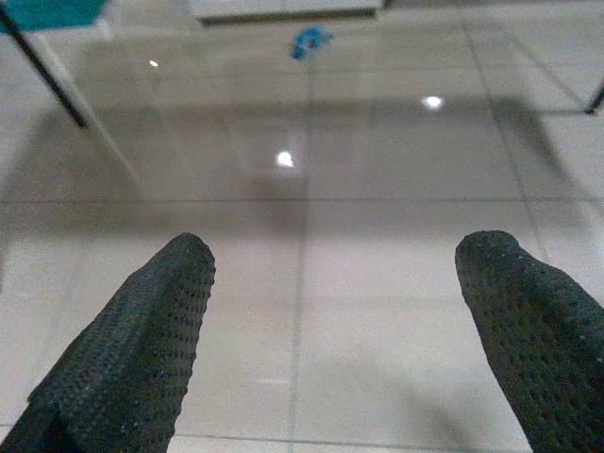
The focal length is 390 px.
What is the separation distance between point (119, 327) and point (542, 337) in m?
0.072

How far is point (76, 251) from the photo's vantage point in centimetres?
95.4

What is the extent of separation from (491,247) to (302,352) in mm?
768

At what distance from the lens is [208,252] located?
0.098 metres

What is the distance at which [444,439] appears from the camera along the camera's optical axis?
0.705 m

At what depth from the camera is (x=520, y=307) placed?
0.073m

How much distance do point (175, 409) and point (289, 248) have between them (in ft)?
2.798

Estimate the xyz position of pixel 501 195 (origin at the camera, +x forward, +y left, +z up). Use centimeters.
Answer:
(95.8, -49.3, 7.3)

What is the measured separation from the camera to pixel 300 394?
76.5cm

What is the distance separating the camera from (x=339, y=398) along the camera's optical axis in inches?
29.75

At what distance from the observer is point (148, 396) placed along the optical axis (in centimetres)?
6.4

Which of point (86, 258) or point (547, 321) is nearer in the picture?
point (547, 321)

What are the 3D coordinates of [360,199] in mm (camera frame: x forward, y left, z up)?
(983, -145, 65)

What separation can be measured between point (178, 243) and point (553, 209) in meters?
1.055

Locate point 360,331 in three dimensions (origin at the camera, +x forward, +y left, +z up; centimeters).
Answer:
(82.0, -11.9, -22.6)

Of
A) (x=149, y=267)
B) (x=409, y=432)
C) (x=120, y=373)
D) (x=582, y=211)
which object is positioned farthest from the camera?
(x=582, y=211)

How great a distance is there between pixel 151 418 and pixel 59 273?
103.3 centimetres

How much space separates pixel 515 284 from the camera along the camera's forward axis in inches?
2.94

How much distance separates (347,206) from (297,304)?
28.1 cm

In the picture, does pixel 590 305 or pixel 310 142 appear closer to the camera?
pixel 590 305

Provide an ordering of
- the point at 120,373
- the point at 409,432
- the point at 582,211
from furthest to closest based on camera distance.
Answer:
the point at 582,211
the point at 409,432
the point at 120,373

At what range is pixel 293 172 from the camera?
3.423ft

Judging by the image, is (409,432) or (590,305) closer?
(590,305)
